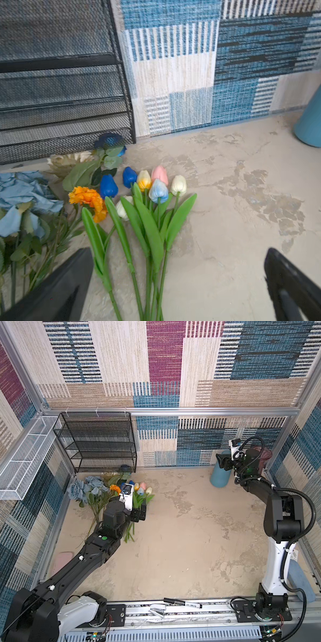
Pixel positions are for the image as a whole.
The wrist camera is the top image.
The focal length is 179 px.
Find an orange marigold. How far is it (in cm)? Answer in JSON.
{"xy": [88, 198], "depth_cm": 33.4}
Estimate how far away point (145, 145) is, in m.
0.50
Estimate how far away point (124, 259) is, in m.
0.30
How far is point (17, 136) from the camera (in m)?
0.44
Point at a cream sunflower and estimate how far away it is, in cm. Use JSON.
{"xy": [69, 162], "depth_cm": 38.4}
